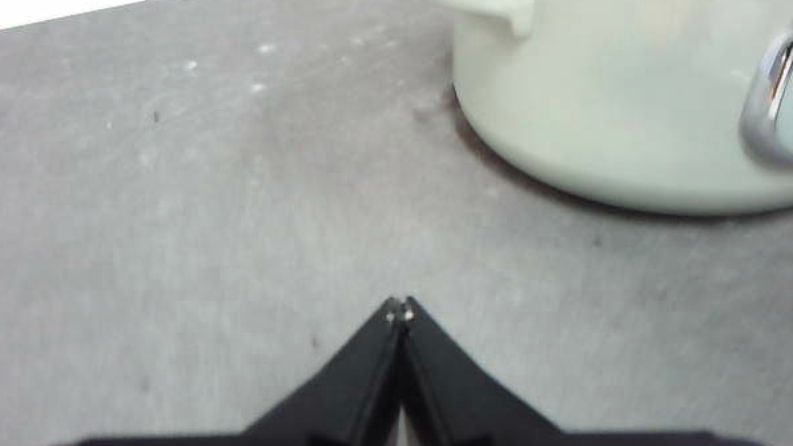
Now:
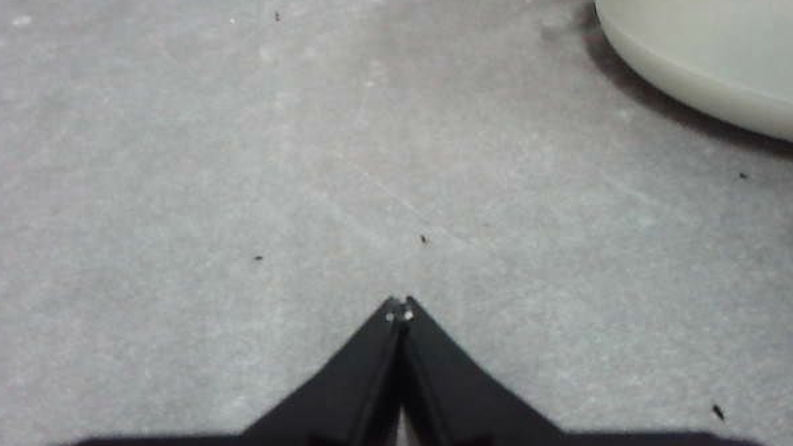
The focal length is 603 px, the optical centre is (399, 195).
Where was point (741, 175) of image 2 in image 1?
[595, 242]
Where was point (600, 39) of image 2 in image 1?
[465, 121]
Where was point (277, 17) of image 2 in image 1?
[156, 118]
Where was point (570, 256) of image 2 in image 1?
hidden
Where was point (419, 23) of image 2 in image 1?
[299, 114]
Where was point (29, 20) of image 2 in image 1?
out of view
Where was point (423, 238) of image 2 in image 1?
[315, 342]
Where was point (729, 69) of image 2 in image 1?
[571, 153]
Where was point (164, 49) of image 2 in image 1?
[37, 163]
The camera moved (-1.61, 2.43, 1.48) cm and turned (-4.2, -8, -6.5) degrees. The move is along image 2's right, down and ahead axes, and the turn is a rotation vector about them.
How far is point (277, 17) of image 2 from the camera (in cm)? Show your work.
Same point in image 1: (156, 118)
Lens distortion: small
Corrected for the turn = (156, 118) rotated by (4.2, 8, 6.5) degrees = (259, 55)
Parallax in y = 55 - 17 = 38 px
Pixels from centre = 55 - 195 = -140 px
Depth = (focal length × move down - pixels from centre × move ahead) / parallax = (603 × 2.43 - (-140) × 1.48) / 38 = (1465.29 - (-207.2)) / 38 = 1672.49 / 38 = 44.0 cm
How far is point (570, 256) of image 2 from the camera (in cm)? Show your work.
Same point in image 1: hidden, so can't triangulate
Depth ≈ 24.7 cm
